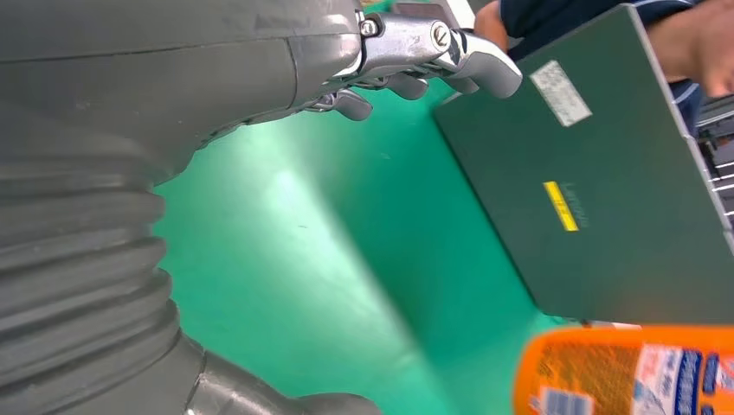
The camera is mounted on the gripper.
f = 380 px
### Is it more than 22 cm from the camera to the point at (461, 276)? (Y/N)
Y

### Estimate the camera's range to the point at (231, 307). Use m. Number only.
0.227

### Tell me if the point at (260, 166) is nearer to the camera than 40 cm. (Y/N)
Y

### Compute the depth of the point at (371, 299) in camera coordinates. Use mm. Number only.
306

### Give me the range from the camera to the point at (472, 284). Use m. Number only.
0.404

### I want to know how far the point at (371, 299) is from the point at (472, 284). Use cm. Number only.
14.7

